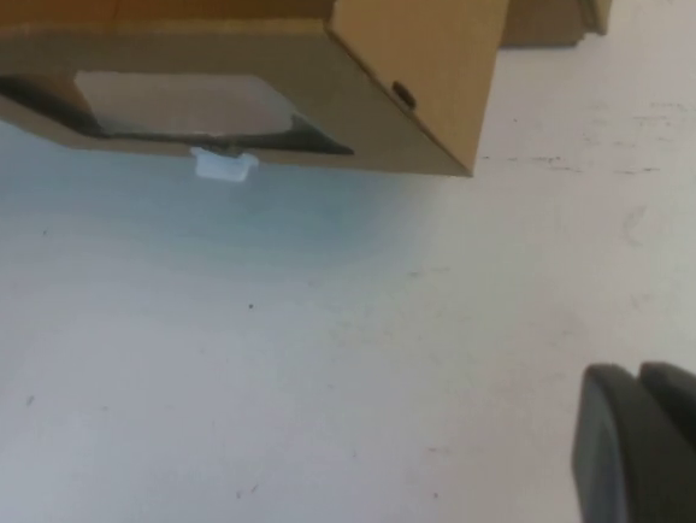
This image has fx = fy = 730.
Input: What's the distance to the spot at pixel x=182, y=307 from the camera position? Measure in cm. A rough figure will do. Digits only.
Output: 44
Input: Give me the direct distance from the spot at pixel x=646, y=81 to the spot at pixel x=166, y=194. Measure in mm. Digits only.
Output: 297
